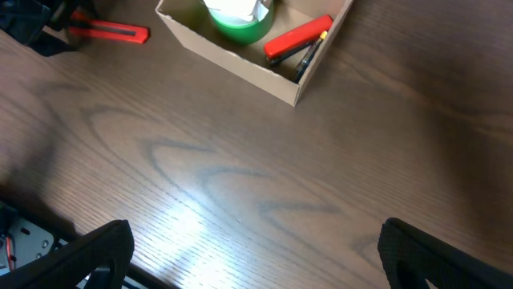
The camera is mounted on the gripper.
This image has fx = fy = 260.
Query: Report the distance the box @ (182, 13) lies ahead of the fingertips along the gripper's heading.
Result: 12.1 in more.
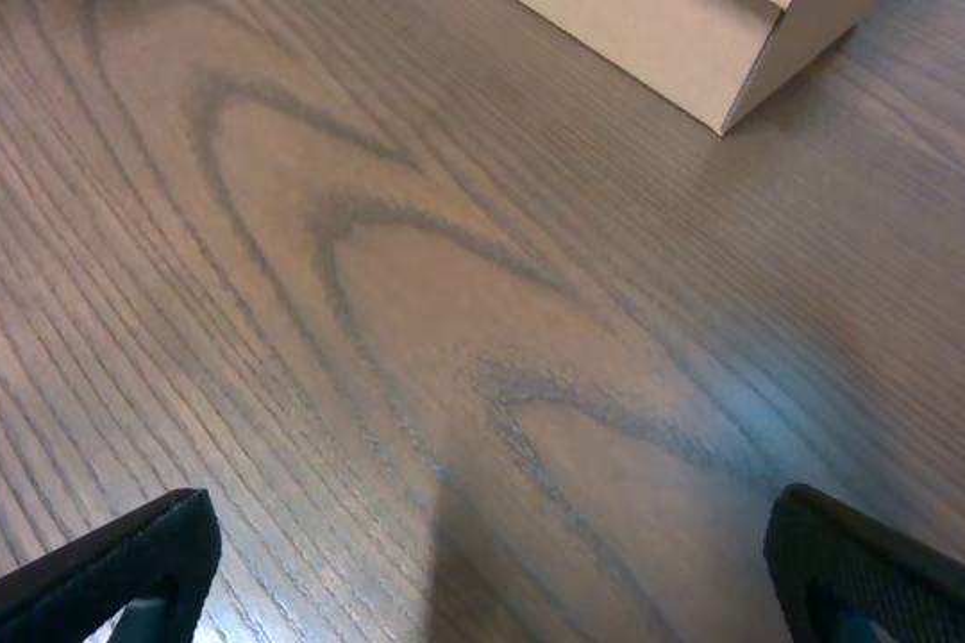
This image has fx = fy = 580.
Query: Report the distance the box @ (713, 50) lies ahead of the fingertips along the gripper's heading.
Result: 7.2 in more.
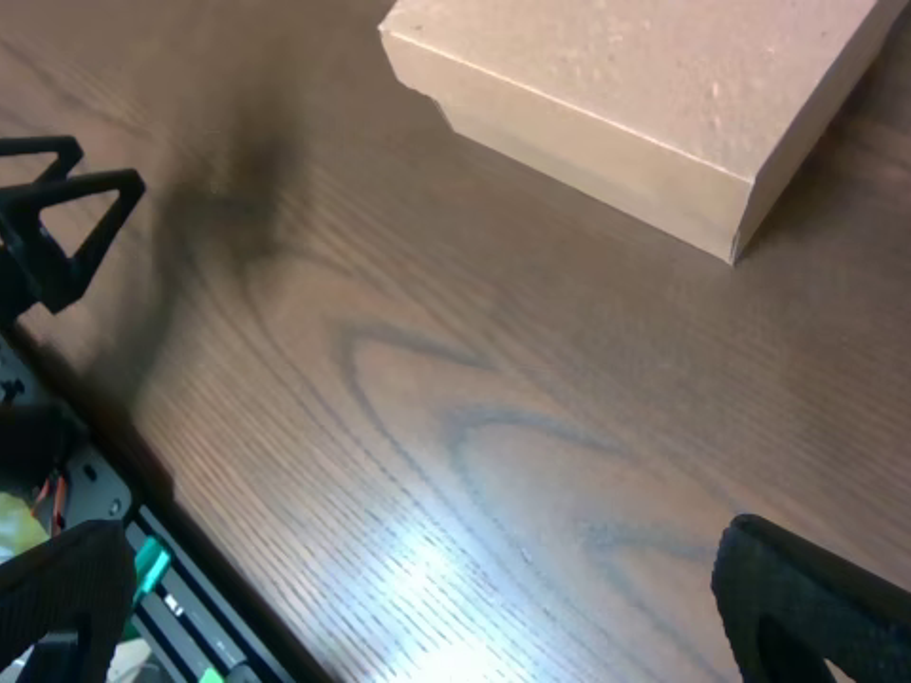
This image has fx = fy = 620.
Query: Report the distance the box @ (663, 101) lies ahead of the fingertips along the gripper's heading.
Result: 7.4 in more.
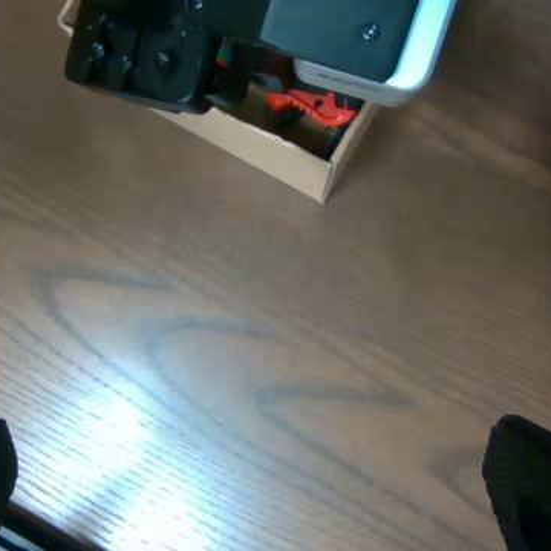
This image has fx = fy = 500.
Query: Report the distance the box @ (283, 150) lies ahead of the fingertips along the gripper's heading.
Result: 8.8 in more.
